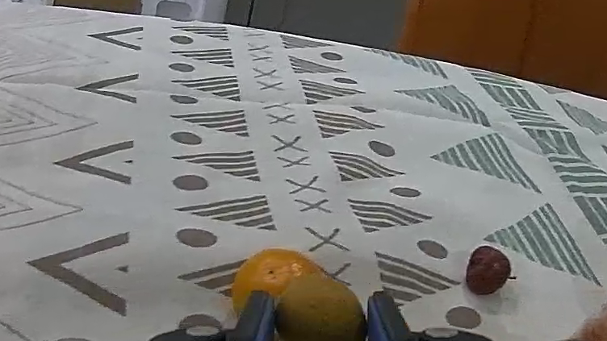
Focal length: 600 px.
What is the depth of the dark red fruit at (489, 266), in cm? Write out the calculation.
Actual size ≈ 2.6 cm
Edge pixels: (467, 288), (503, 253)
Size in the image = √((503 − 467)² + (288 − 253)²) = 50 px
Depth = focal length × actual size / size in the image = 600 × 2.6 / 50 = 31.2 cm
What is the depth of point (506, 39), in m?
0.829
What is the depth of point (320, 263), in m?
0.285
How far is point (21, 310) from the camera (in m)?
0.219
